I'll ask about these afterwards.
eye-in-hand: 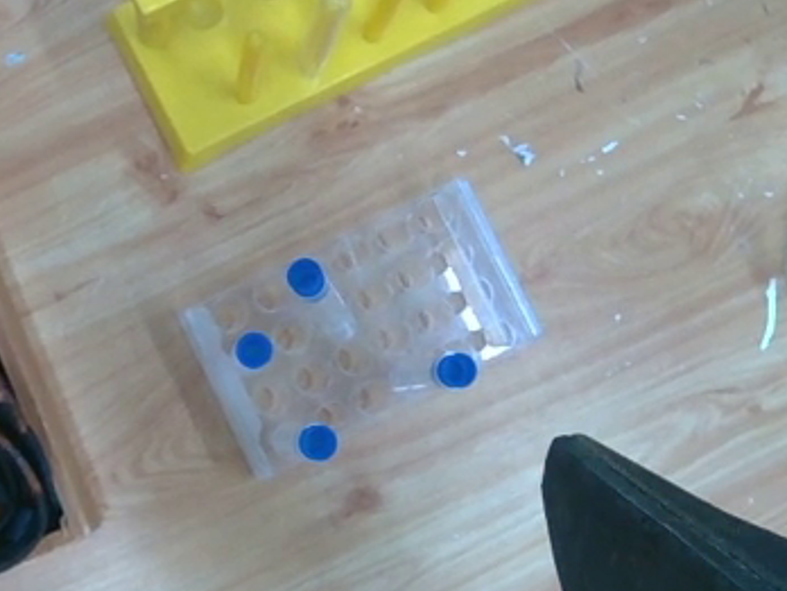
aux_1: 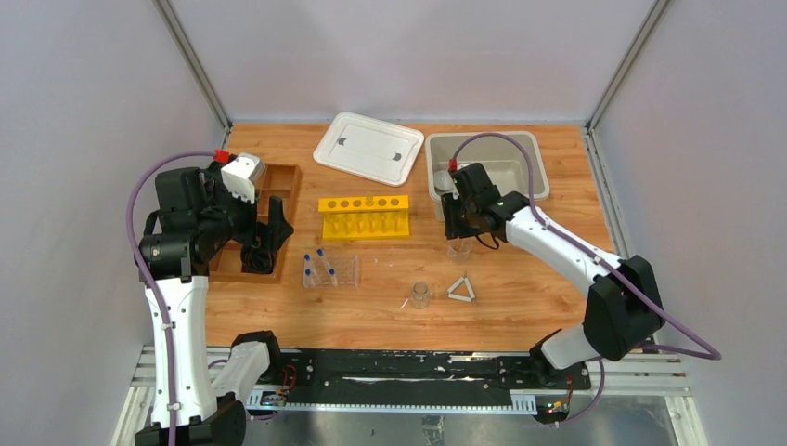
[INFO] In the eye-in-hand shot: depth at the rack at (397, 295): 17in.
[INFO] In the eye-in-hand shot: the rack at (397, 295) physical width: 3in.
